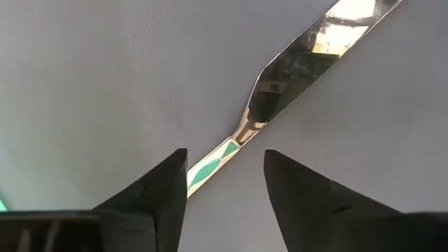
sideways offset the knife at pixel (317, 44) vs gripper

Right by 3.1 cm.

